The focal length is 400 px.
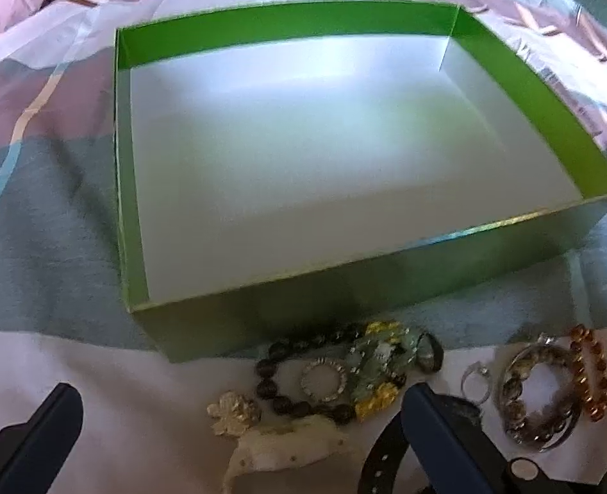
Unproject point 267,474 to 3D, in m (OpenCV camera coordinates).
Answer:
(-0.013, 0.101, 0.155)

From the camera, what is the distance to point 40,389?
15.9cm

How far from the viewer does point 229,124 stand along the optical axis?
0.263 meters

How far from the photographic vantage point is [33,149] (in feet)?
0.792

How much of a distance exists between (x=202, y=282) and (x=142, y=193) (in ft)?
0.245

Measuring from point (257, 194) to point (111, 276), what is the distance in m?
0.097

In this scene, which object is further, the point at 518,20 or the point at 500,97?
the point at 518,20

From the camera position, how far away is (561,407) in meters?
0.180

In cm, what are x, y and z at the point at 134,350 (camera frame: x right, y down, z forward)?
(-8.3, 5.1, 17.7)

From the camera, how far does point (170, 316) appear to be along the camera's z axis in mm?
128

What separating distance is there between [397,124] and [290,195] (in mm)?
108

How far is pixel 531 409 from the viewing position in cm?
17.9

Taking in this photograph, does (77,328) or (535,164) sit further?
(535,164)

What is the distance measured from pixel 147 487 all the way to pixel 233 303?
0.100m

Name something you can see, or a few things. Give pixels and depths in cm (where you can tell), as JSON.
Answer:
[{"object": "dark beaded bracelet", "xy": [292, 380]}, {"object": "black watch strap", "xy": [388, 489], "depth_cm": 13.0}, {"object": "cream bangle", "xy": [286, 483]}, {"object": "shallow green box", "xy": [369, 278], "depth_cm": 15.1}, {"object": "amber bead bracelet", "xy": [593, 374]}]

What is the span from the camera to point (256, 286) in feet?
0.419

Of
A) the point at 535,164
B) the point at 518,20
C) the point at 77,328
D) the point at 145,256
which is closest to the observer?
the point at 77,328

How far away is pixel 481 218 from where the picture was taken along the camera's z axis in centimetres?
24.1
